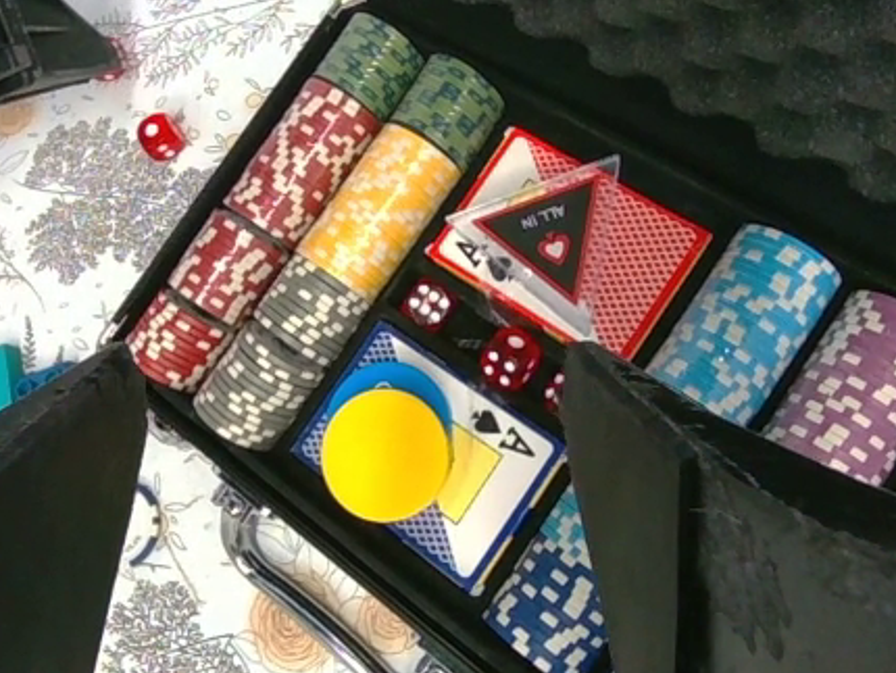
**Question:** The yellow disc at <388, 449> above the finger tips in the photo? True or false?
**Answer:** False.

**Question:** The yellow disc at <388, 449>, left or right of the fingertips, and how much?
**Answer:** It's 1.3 centimetres right.

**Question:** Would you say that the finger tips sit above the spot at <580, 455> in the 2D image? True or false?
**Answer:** True.

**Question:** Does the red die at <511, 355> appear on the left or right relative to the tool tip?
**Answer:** It's right for the red die at <511, 355>.

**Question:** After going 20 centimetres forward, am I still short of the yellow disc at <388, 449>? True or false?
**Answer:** false

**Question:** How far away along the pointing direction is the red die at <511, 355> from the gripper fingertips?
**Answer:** I'd say 11.2 centimetres.

